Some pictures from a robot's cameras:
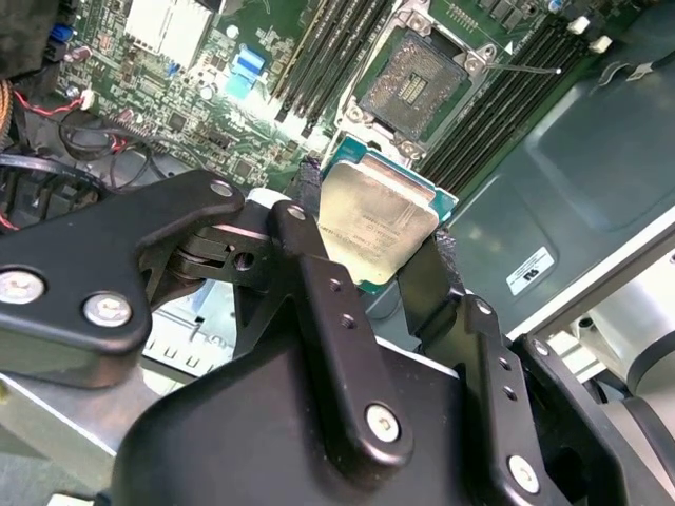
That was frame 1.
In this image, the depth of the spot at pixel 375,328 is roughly thirty-seven centimetres.
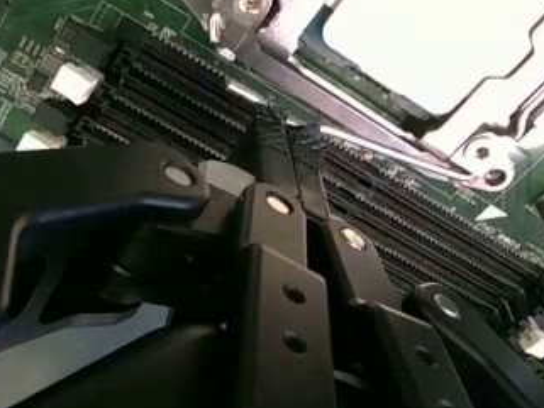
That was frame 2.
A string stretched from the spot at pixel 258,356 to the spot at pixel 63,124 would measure nine centimetres.
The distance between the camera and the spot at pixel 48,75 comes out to sixteen centimetres.
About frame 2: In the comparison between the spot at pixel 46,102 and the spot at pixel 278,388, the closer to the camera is the spot at pixel 278,388.
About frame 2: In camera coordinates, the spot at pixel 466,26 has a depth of fifteen centimetres.
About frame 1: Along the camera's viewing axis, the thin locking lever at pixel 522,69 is twenty-seven centimetres out.
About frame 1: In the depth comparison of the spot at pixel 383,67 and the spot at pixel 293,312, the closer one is the spot at pixel 293,312.
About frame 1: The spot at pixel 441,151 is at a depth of thirty-one centimetres.
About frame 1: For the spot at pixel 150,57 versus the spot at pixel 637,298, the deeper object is the spot at pixel 637,298.
